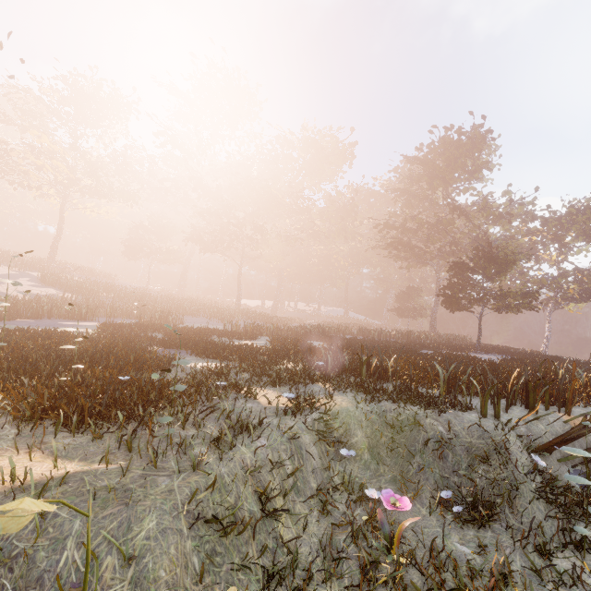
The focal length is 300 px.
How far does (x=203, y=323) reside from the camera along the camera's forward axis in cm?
3133

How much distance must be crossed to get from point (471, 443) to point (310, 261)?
69702mm

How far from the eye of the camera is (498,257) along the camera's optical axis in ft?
80.0

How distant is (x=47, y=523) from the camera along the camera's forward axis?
8.40 feet

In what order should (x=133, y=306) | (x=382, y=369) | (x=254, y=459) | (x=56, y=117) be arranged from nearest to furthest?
(x=254, y=459)
(x=382, y=369)
(x=133, y=306)
(x=56, y=117)

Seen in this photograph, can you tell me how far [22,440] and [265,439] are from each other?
10.5 ft

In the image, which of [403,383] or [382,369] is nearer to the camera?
[403,383]

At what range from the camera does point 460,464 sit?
18.5 feet

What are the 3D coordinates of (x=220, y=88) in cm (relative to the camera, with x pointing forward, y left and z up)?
(5003, 1274, 3510)

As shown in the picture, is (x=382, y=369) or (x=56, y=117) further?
(x=56, y=117)

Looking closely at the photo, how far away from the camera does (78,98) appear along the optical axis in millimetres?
37594

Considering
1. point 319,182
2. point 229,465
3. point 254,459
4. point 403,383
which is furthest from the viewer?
point 319,182

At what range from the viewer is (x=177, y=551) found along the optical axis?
9.00ft

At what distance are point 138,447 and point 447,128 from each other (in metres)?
42.7

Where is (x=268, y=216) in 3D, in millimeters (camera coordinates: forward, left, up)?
(48531, 4474, 12967)

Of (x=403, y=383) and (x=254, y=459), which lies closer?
(x=254, y=459)

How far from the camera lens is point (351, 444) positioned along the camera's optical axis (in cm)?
609

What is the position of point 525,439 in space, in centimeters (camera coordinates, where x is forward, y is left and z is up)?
(650, -507, -316)

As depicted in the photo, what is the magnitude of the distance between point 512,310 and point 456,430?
20713 mm

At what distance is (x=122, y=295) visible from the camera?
33.9 metres

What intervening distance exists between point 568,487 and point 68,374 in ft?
33.1

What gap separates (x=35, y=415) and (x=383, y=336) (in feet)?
97.1

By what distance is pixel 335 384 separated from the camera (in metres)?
8.26
